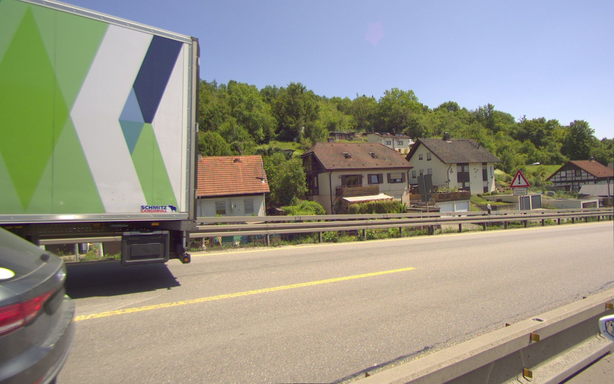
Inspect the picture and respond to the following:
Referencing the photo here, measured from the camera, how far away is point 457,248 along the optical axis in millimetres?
9223

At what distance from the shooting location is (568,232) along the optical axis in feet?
44.2

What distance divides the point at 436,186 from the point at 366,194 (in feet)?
51.3

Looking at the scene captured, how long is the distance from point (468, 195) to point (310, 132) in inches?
1499

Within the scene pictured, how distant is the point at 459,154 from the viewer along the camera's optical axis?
5584cm

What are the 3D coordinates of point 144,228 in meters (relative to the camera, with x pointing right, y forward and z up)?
(-1.10, 2.10, -0.22)

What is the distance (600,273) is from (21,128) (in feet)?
33.0

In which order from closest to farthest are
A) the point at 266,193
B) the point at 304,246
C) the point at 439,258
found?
the point at 439,258 < the point at 304,246 < the point at 266,193

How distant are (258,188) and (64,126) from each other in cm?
3027

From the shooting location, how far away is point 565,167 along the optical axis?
73.3 meters

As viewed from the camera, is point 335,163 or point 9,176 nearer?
point 9,176

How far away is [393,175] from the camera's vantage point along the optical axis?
41.1 m

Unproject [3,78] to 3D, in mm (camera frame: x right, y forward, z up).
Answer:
(-3808, 3927, 1382)

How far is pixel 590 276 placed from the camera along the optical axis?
20.0 ft

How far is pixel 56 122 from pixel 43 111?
0.18m

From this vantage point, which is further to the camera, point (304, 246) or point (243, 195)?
point (304, 246)

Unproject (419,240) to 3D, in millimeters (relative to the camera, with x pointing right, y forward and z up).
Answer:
(3861, 11026, -1536)

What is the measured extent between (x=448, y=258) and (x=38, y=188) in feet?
26.2

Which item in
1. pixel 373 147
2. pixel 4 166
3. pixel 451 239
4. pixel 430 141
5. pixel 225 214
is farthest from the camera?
pixel 430 141

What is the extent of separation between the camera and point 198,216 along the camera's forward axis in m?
5.21

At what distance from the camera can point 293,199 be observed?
1400 inches

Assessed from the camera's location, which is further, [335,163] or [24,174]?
[335,163]

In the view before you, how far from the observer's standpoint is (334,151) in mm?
40116
